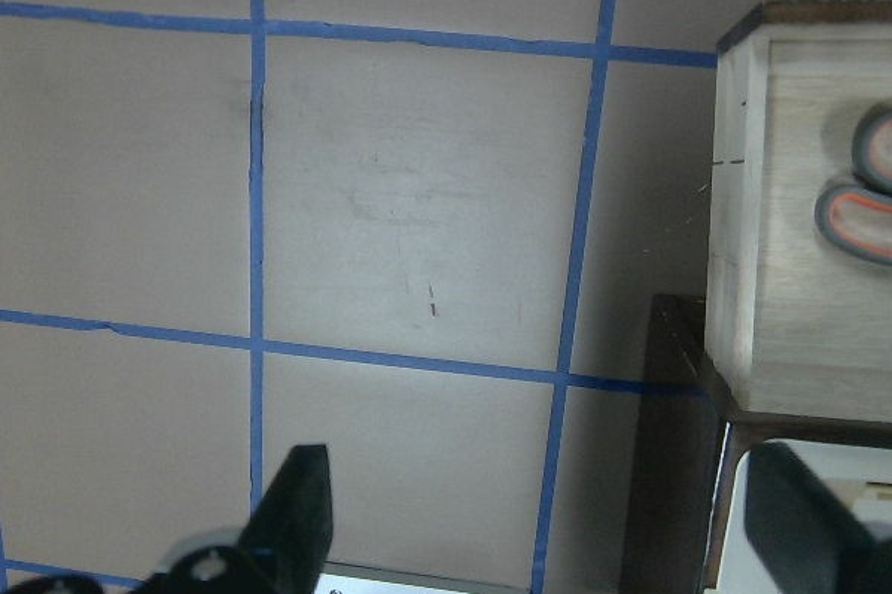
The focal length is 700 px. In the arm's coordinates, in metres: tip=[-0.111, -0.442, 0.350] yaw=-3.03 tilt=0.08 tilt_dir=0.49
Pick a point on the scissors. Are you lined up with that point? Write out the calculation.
Scissors: at (891, 216)
Spot straight below the gripper: (553, 219)
Error right in the image ≈ 0.176 m
Error up in the image ≈ 0.018 m
Image right, in the arm's axes = (cos(yaw), sin(yaw)) = (cos(-3.03), sin(-3.03)) = (-0.994, -0.111)
Image up, in the arm's axes = (-sin(yaw), cos(yaw)) = (0.111, -0.994)
Move = error right · image right + error up · image up = 0.176 · (-0.994, -0.111) + 0.018 · (0.111, -0.994) = (-0.173, -0.037) m
New position = tip + move = (-0.111, -0.442) + (-0.173, -0.037) = (-0.284, -0.479) m
Distance to move = √((-0.173)² + (-0.037)²) = 0.177 m
Lined up (within 0.02 m)? 0.177 ≥ 0.02, so no
